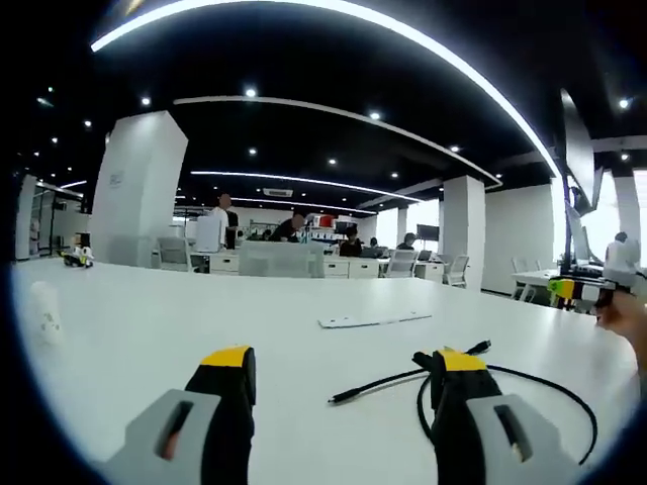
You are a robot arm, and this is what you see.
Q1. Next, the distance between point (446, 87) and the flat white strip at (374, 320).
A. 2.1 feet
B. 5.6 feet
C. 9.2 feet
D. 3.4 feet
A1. C

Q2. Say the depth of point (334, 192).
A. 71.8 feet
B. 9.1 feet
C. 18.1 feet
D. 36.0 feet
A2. C

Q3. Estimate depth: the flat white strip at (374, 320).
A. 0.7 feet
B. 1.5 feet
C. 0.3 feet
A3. B

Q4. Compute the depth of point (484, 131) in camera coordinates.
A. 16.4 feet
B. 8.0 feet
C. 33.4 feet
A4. B

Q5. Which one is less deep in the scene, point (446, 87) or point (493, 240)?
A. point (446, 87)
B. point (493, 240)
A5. A

